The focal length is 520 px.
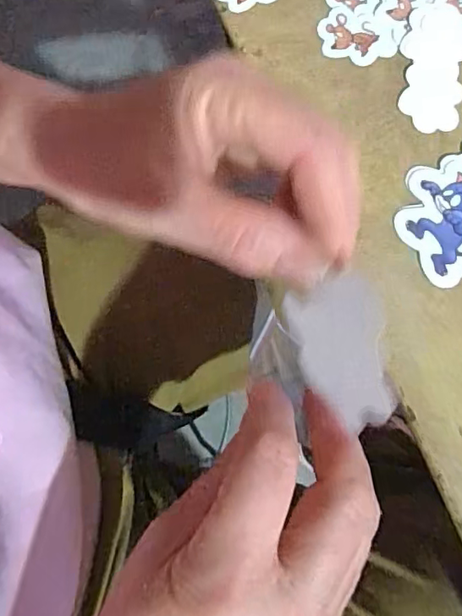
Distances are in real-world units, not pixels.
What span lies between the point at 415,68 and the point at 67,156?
7.90 inches

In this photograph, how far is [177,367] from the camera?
0.392m

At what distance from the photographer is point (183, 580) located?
195 mm

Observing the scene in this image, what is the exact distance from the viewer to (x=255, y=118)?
15.8cm

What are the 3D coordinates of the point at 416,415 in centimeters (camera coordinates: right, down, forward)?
(8.8, 4.3, 26.1)

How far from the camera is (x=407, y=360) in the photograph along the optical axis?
0.261 meters

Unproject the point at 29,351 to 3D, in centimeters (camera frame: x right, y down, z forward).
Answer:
(-11.2, 1.5, 32.3)

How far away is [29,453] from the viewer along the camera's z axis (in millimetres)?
322

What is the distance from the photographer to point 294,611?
7.65 inches

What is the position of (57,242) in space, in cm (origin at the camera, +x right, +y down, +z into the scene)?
(-12.5, -5.7, 39.3)

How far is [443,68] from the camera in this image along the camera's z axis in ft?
0.857

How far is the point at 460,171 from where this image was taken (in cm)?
25.8

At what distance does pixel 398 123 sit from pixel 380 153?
2.1 cm

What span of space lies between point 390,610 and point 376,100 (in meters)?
0.277

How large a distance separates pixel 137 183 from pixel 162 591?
0.424 ft

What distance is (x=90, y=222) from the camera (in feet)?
1.280
